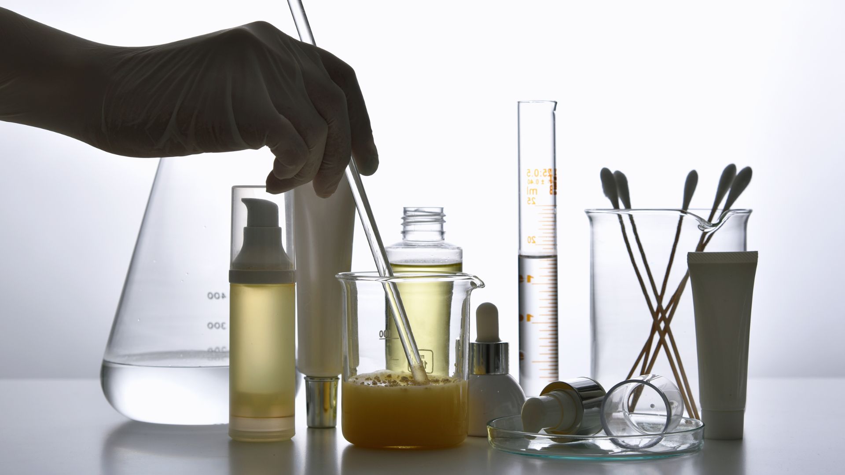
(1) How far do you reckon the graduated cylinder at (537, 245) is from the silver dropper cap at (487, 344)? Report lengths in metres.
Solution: 0.108 meters.
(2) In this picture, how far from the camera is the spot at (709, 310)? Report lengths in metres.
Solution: 0.585 meters.
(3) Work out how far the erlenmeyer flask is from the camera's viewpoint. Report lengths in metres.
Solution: 0.617 meters.
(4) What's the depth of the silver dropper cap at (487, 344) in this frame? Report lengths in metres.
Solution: 0.594 meters.
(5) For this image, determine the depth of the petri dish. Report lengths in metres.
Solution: 0.555 meters.
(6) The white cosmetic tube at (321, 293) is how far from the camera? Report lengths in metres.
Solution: 0.610 meters.
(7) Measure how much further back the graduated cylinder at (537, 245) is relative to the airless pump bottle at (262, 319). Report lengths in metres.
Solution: 0.110 meters.
